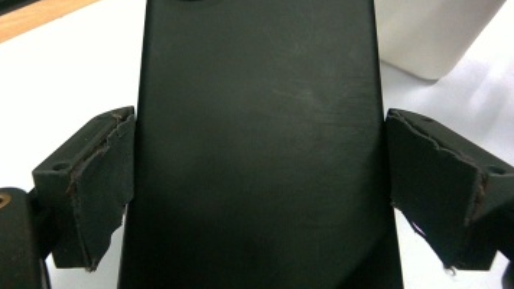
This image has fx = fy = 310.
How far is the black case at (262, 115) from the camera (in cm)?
9.7
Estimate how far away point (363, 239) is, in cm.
8.8
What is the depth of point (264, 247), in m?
0.089
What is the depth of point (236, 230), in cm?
9.0
